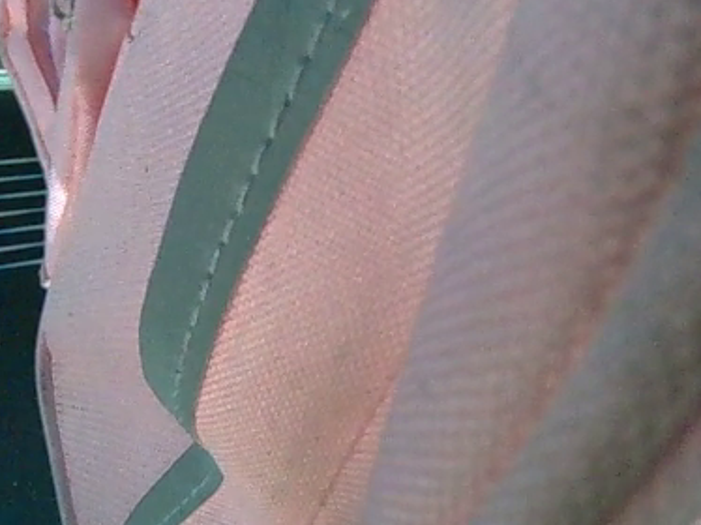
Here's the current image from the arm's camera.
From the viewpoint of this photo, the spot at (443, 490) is 2.3 inches away.
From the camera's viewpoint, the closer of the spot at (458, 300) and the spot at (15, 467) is the spot at (458, 300).
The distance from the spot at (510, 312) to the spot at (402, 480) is 0.7 inches.
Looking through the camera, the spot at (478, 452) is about 2.2 inches away.
